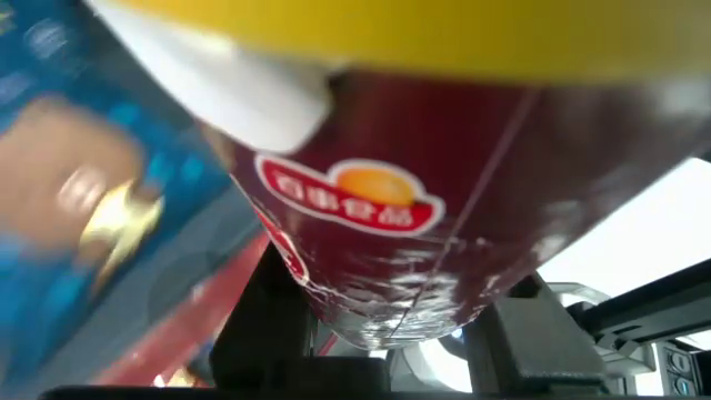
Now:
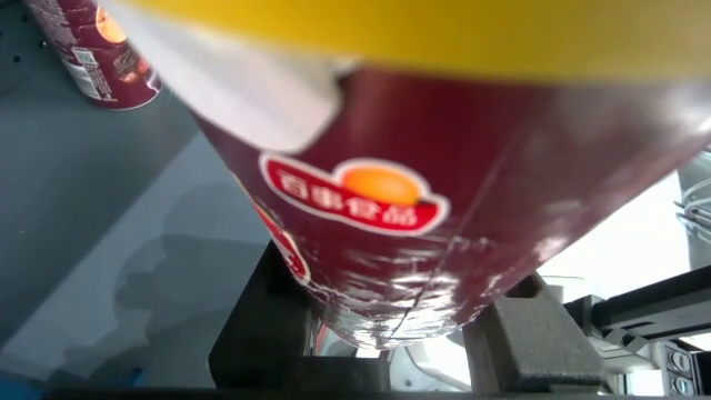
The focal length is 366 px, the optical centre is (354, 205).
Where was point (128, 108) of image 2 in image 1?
hidden
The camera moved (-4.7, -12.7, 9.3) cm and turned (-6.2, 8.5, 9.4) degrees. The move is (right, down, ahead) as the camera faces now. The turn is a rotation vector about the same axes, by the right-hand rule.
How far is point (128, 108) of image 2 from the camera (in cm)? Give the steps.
In image 1: hidden, so can't triangulate
Depth ≈ 29.1 cm
